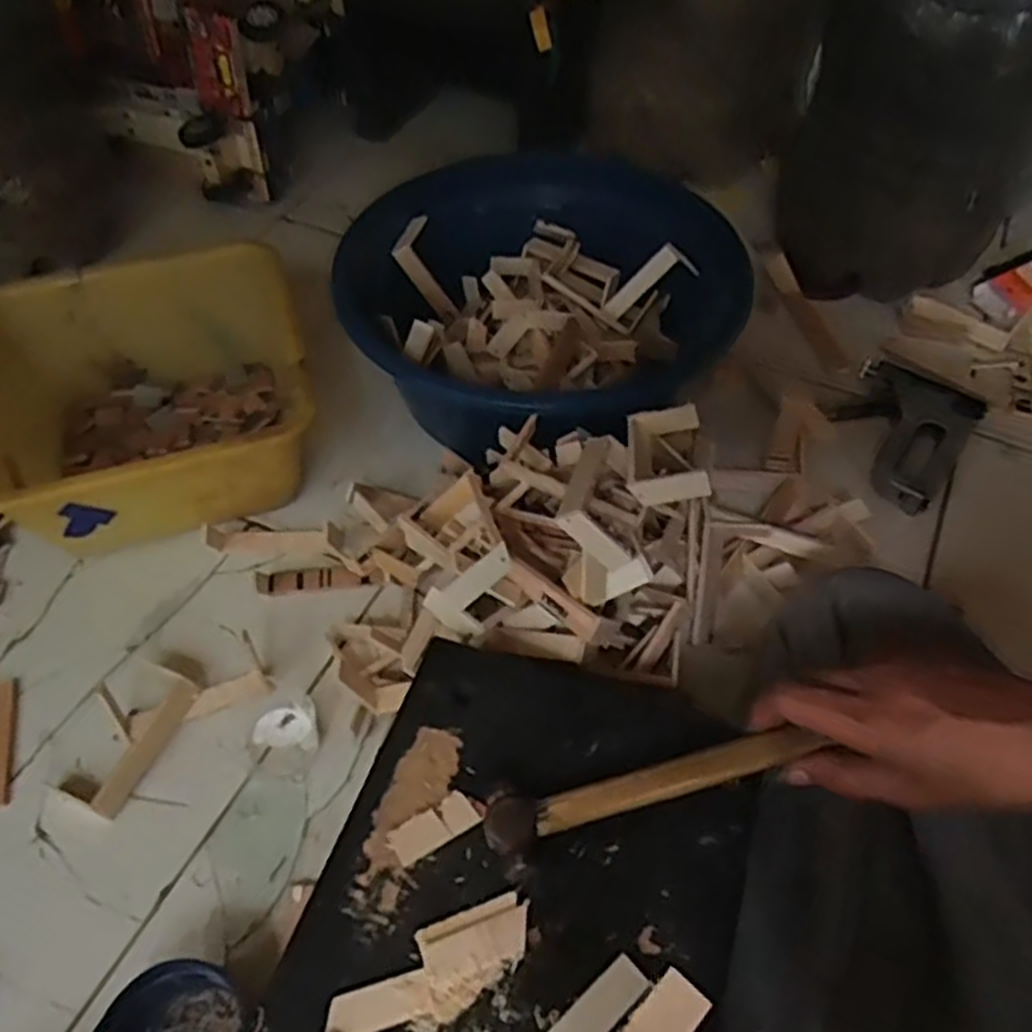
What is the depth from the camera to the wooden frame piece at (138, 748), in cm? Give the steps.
Opposite edges: (196, 663), (85, 804)
Actual size across the view ≈ 12.9 cm
Size in pixels = √((196 - 85)² + (804 - 663)²) = 179 px
Focal length ≈ 840 px
Depth = focal length × actual size / size in pixels = 840 × 12.9 / 179 = 60.5 cm
